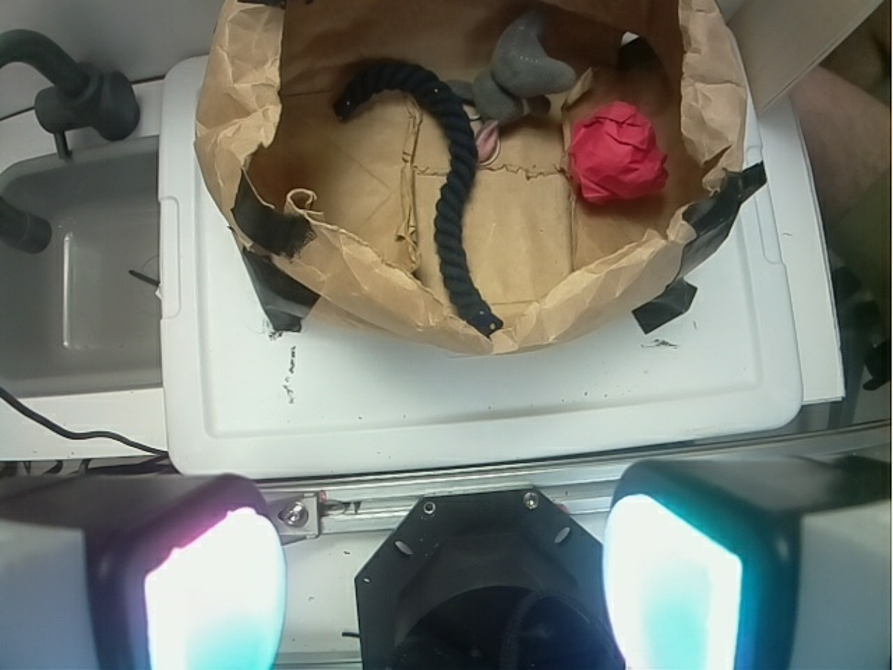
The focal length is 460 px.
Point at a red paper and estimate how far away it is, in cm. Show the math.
Location: (618, 159)
Endpoints: (599, 107), (630, 198)
Size in the image = √((630 − 599)² + (198 − 107)²) = 96 px
True size ≈ 5.5 cm
Depth = focal length × true size / size in the image = 460 × 5.5 / 96 = 26.4 cm
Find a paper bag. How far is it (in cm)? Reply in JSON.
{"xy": [360, 212], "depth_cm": 29.6}
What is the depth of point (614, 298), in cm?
17.6
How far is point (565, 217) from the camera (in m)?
0.297
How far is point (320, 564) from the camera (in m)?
0.284
